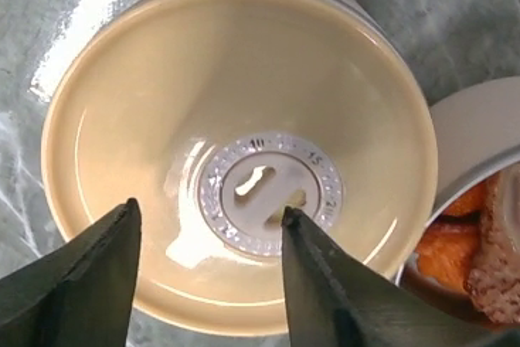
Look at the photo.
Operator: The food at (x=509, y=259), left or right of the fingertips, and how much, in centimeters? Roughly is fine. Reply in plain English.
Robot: Probably 11 cm right.
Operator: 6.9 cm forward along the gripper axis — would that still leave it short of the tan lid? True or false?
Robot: false
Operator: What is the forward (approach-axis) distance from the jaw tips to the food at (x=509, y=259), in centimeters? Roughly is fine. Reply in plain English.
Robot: 2 cm ahead.
